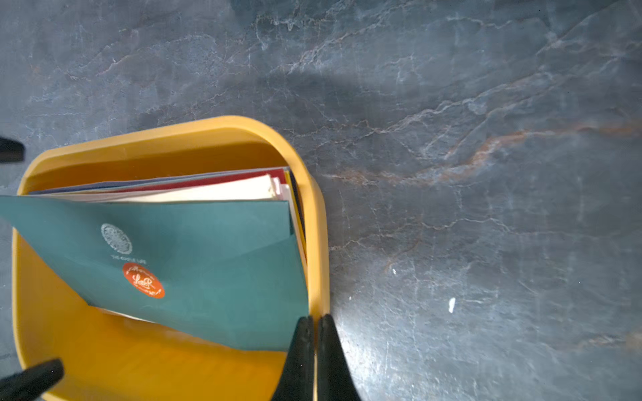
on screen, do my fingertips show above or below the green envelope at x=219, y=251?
below
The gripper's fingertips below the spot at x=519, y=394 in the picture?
no
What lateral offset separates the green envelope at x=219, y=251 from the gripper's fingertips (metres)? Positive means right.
-0.054
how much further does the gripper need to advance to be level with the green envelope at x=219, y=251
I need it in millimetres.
37
